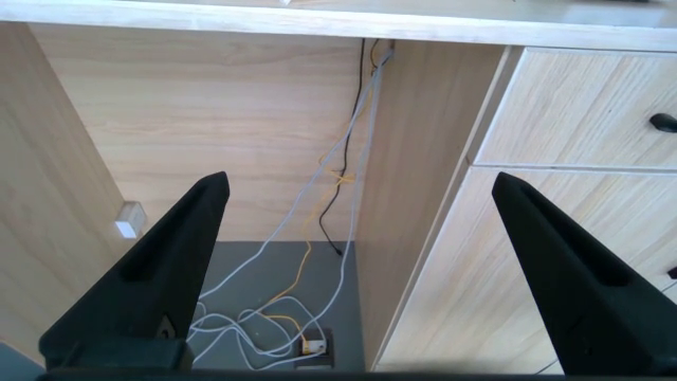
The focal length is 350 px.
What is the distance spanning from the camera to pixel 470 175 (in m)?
0.41

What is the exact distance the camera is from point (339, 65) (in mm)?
780

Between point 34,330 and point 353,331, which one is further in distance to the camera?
point 353,331

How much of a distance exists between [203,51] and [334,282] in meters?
0.76

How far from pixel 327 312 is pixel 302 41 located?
0.77 metres

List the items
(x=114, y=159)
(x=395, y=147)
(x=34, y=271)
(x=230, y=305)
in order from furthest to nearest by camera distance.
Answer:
(x=230, y=305) → (x=114, y=159) → (x=34, y=271) → (x=395, y=147)

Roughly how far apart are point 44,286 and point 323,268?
720 mm

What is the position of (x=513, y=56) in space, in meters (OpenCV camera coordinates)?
(0.154, -0.128, 0.301)

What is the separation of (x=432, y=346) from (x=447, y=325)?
0.10 m

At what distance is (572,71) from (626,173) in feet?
0.66

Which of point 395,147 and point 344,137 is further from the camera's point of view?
point 344,137

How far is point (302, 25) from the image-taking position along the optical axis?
0.910ft

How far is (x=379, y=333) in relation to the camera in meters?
0.80

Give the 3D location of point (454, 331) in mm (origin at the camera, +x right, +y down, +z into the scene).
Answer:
(237, 260, 706)

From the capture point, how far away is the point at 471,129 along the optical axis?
14.46 inches

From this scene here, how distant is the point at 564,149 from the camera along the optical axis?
0.39 meters

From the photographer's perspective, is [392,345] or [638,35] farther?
[392,345]

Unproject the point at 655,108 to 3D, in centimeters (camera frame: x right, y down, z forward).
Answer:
(31.6, -9.5, 34.5)

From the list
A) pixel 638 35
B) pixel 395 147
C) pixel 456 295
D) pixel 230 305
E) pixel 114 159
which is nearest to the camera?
pixel 638 35

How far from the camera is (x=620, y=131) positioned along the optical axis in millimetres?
368

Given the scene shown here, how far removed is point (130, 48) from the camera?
74.6cm

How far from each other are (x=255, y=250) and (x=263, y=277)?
10.9 centimetres

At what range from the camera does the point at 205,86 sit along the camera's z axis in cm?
81.5
